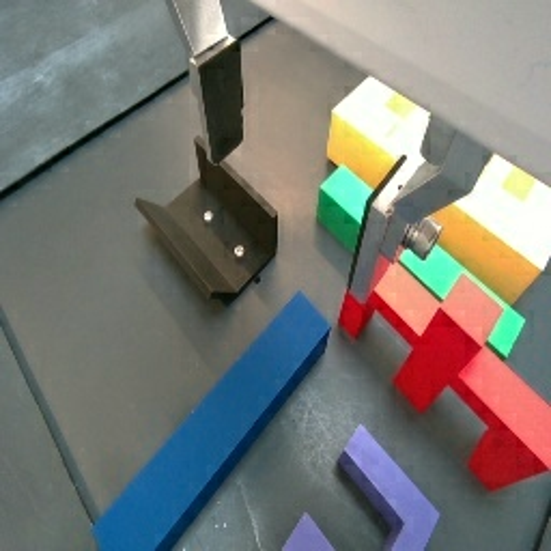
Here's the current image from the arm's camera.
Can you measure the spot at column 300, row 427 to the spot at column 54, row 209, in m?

0.324 m.

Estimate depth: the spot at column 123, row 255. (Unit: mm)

352 mm.

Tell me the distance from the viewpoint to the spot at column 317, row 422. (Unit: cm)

28.0 cm.

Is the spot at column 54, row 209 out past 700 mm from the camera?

No.

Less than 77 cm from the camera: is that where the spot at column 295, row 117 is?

Yes.

